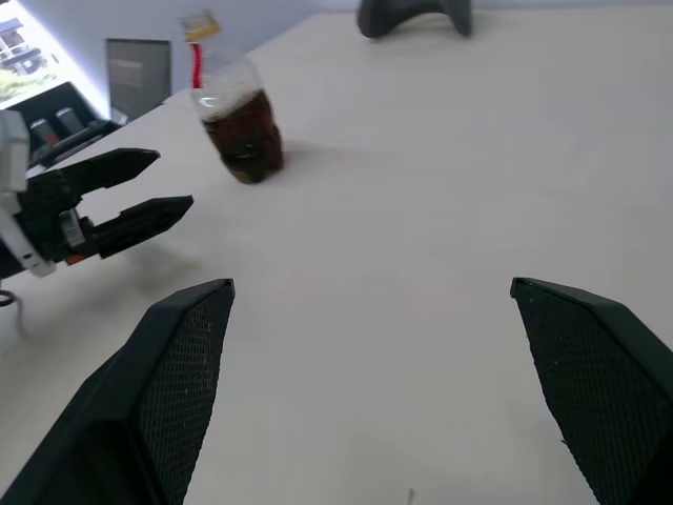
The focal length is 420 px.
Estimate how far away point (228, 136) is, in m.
0.380
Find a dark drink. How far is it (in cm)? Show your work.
Location: (246, 134)
Edges: (234, 109), (268, 173)
Span in pixels = √((268 - 234)² + (173 - 109)²) = 72 px
True span ≈ 6.9 cm
Depth = focal length × true span / span in pixels = 420 × 6.9 / 72 = 40.2 cm
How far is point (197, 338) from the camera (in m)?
0.076
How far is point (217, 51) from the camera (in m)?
0.354
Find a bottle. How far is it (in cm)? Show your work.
Location: (229, 97)
Edges: (198, 110), (261, 83)
Span in pixels = √((261 - 198)² + (110 - 83)²) = 69 px
True span ≈ 6.2 cm
Depth = focal length × true span / span in pixels = 420 × 6.2 / 69 = 37.7 cm
